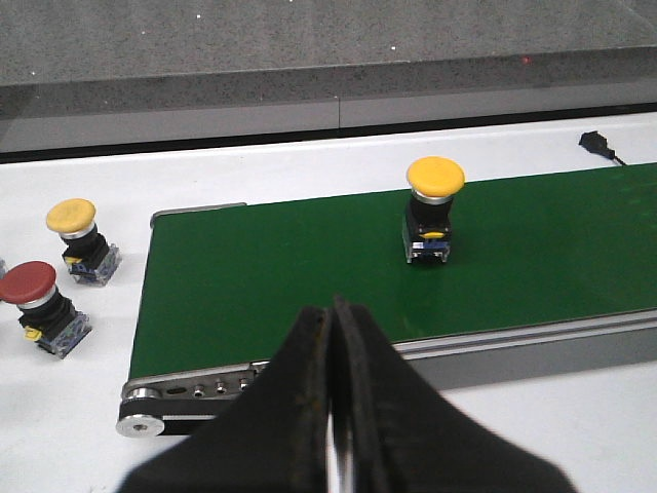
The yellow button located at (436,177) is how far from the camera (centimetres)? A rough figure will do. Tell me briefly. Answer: Estimated at 33 centimeters.
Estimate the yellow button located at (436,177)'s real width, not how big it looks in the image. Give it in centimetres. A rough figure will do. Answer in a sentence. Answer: My estimate is 4 centimeters.
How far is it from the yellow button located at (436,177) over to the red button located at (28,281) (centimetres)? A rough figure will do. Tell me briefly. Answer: Around 30 centimeters, point to point.
